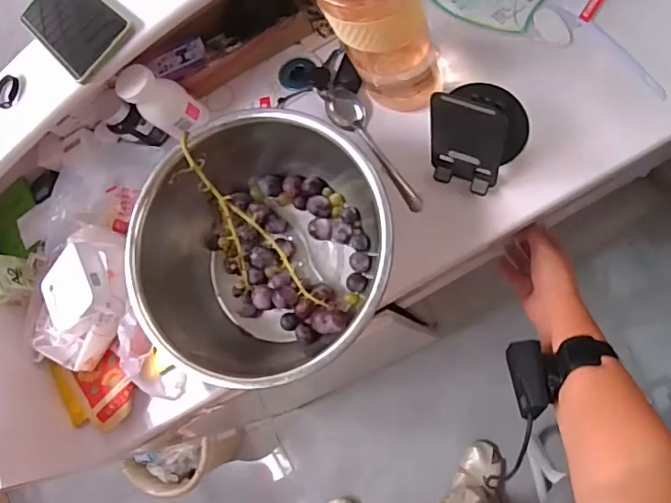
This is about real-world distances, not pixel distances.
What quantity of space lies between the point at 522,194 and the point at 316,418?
0.902 meters

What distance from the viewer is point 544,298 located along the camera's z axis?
539 mm

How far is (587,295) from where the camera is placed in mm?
1218

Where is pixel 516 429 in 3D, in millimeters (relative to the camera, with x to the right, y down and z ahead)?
(412, 375, 1163)

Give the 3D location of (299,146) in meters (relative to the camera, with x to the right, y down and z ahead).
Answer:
(-0.036, -0.114, 0.605)

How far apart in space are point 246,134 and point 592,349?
402 millimetres

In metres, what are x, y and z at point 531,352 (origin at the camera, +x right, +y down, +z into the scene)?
(0.179, 0.084, 0.487)

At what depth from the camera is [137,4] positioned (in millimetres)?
475

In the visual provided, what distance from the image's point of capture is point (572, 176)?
1.746ft

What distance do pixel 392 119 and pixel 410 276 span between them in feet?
0.535

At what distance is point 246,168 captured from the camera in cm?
60.4

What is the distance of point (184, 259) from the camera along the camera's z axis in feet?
1.906

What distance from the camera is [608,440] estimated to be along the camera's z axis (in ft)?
1.248

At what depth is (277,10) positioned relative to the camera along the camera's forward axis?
0.596m

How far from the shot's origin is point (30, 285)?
610 millimetres
